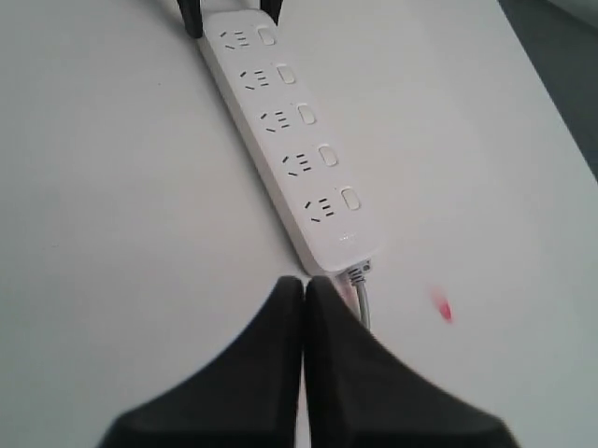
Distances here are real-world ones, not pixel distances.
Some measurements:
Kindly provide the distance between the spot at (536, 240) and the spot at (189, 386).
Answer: 50.3 cm.
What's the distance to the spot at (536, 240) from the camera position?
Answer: 49.2 cm.
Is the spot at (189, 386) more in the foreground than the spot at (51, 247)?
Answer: Yes.
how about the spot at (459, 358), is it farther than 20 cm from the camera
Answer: Yes.
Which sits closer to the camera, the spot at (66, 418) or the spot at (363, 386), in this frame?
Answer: The spot at (363, 386).
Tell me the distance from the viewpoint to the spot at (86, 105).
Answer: 35.6 cm.
